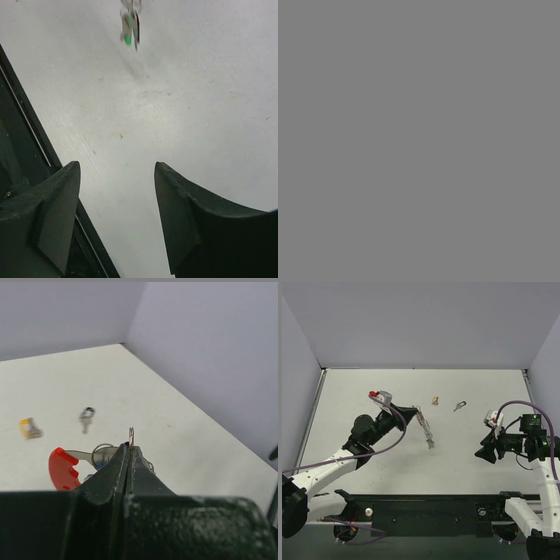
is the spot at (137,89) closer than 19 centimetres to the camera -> No.
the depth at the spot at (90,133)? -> ~36.7 centimetres.
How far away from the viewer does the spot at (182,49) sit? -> ~37.5 centimetres.
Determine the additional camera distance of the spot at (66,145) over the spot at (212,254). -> ~30.2 centimetres.
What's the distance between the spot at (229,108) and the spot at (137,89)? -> ~14.5 centimetres.
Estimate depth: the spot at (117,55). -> ~37.9 centimetres.
